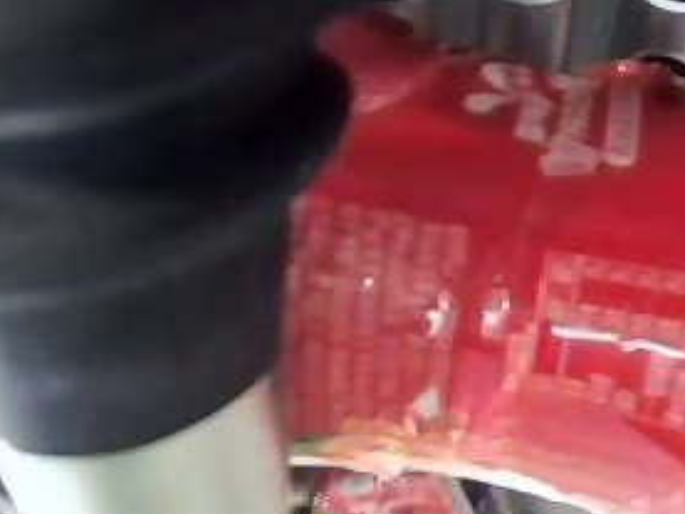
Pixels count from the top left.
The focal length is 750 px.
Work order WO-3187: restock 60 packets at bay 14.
Could you check if the point at column 278, row 213 is closer to the camera than 100 mm?
Yes.
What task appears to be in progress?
Possibly handling packaged goods.
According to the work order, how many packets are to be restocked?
The work order specifies that 60 packets are to be restocked.
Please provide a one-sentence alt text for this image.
A blurry close-up shows shiny red packaging with pale printing beside a dark, rounded object with a pale lower section.
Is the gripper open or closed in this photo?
This cannot be determined, as no gripper fingers or jaws are clearly visible.
How far is the point at column 72, row 394 from me, looking through this camera (mm)? Leave out the unit.
70
How far into the scene is the point at column 483, row 329, counting from the camera (mm)? Leave out the unit.
88
